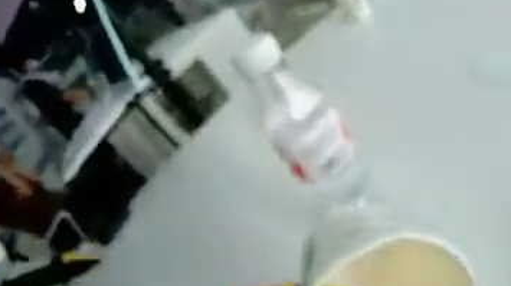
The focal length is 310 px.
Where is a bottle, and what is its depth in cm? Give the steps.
Position in the image: (305, 130)
Opposite edges: (272, 144), (326, 101)
Span in the image = sqrt((326 - 272)**2 + (144 - 101)**2) = 69 px
Physical span ~ 4.9 cm
Depth = focal length * physical span / span in the image = 310 * 4.9 / 69 = 22.0 cm
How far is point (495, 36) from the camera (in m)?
0.346
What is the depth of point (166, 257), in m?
0.370
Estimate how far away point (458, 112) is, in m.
0.296
